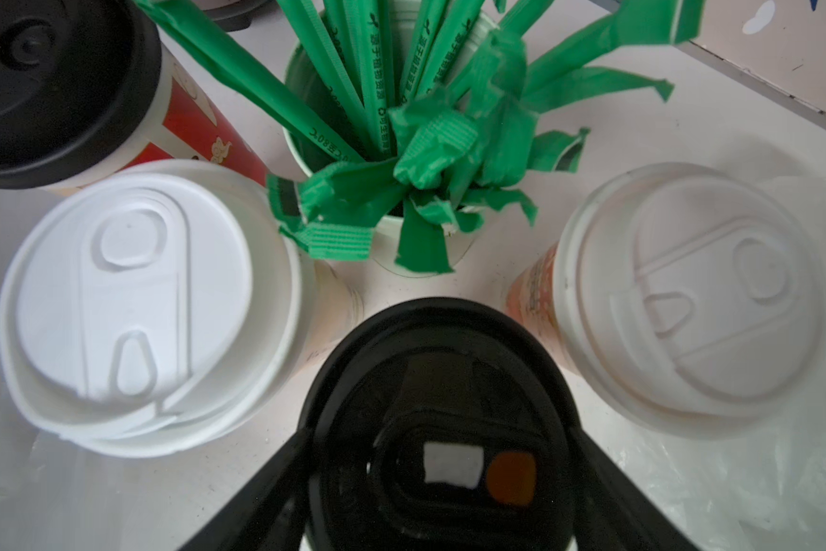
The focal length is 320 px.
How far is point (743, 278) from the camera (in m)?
0.10
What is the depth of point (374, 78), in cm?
14.7
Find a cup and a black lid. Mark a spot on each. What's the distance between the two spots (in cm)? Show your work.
Cup: pixel (672, 300), depth ~ 9.8 cm
Black lid: pixel (73, 54), depth ~ 10.4 cm
Offset in the image plane ~ 20.5 cm
Depth offset = 10.4 - 9.8 = 0.6 cm
Total distance = sqrt(offset in the image plane**2 + depth offset**2) = sqrt(20.5**2 + 0.6**2) = 20.5 cm
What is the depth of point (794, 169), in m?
0.31
